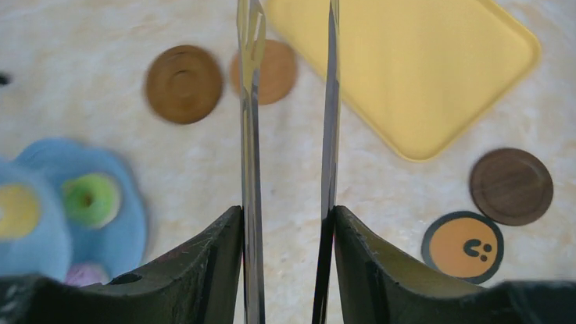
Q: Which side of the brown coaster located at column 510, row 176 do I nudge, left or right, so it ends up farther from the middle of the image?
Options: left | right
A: left
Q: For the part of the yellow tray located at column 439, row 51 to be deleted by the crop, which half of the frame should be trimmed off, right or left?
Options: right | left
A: right
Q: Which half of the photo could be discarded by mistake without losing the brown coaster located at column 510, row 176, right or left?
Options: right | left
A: left
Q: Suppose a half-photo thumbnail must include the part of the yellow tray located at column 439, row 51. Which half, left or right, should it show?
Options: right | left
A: right
